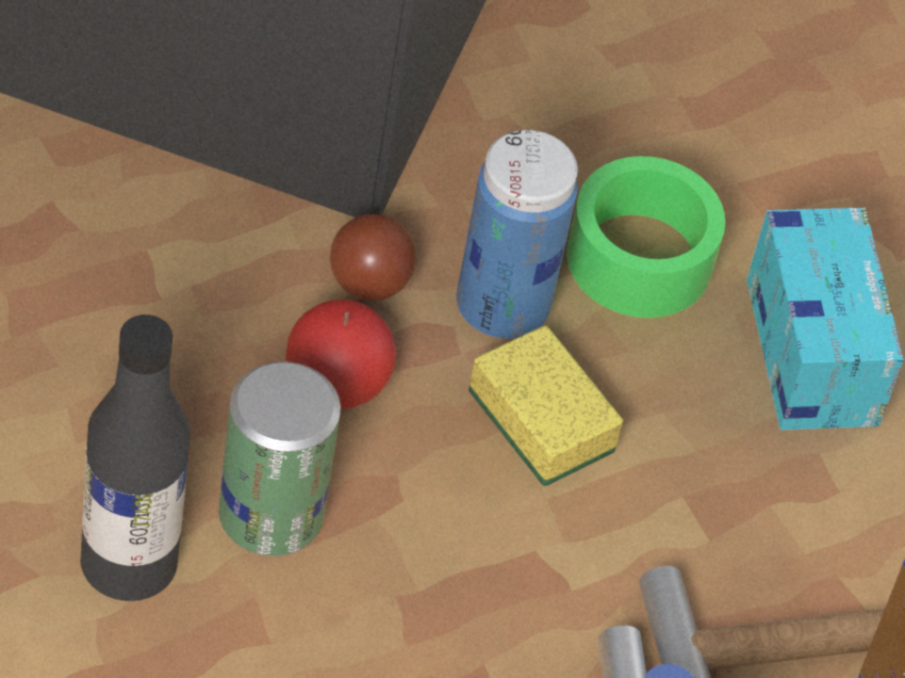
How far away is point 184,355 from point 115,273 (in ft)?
0.26

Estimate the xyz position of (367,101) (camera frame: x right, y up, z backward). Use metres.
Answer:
(-0.055, 0.153, -2.259)

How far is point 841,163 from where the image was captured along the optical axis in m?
2.43

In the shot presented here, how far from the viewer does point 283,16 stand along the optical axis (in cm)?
222.5

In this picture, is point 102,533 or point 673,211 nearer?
point 102,533

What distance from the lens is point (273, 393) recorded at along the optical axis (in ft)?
6.91

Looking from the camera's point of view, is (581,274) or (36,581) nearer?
(36,581)

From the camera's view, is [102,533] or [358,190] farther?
[358,190]

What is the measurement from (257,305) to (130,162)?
144 mm

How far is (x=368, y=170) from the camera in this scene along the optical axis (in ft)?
7.58

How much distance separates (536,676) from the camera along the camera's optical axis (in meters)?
2.15

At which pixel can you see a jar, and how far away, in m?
(517, 234), 2.211 m

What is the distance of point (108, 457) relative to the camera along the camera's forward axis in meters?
2.04

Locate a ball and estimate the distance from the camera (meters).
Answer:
(372,257), 2.268 meters

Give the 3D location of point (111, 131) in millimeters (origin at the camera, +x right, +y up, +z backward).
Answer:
(-230, 140, -2371)

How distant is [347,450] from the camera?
2236 mm

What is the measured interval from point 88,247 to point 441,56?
0.895 ft

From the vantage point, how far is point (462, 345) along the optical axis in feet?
7.54

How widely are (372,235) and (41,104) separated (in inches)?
10.44
